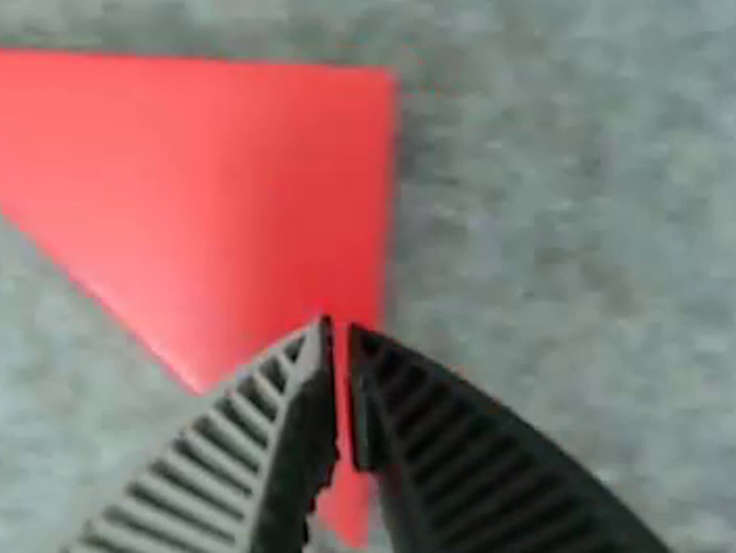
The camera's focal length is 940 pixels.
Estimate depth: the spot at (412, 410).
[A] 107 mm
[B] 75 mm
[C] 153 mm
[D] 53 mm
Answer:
[A]
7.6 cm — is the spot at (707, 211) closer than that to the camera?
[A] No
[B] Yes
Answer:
[A]
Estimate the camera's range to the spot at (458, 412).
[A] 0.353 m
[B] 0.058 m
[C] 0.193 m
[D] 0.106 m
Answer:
[D]
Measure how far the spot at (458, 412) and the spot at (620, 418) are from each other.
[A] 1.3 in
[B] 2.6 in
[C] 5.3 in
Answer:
[A]
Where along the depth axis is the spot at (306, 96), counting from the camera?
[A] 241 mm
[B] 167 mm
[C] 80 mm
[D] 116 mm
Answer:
[D]
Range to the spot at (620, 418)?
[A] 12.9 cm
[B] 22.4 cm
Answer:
[A]
